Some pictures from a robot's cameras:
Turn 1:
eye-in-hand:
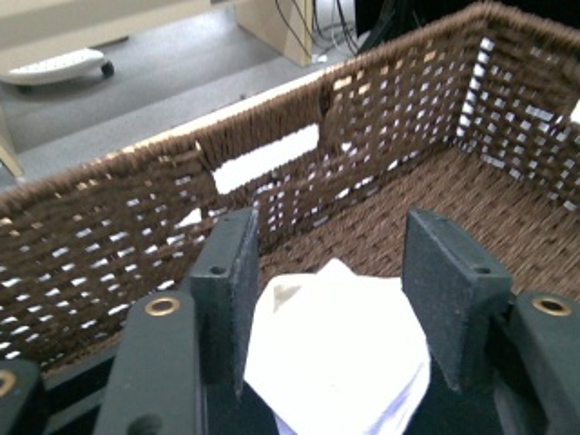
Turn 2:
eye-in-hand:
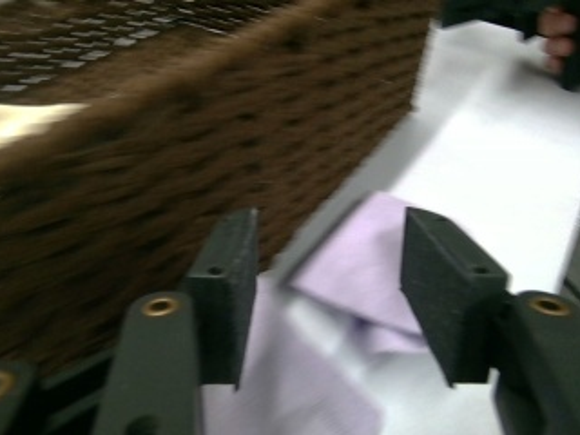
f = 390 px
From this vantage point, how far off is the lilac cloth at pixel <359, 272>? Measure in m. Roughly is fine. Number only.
0.20

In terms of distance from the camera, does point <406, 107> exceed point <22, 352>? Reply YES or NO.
YES

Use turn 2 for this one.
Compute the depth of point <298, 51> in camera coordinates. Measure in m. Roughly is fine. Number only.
0.15

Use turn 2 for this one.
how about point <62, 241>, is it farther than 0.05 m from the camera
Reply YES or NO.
YES

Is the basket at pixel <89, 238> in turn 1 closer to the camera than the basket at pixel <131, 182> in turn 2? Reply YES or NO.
NO

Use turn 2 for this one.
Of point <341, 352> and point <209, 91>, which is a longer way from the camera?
point <341, 352>

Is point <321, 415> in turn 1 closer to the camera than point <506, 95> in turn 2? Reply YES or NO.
YES

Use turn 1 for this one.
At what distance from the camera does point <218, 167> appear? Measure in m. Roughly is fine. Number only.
0.22

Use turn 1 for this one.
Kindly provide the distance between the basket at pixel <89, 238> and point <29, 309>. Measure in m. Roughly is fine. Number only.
0.05

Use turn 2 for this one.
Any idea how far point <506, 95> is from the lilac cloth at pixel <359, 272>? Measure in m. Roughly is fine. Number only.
0.24

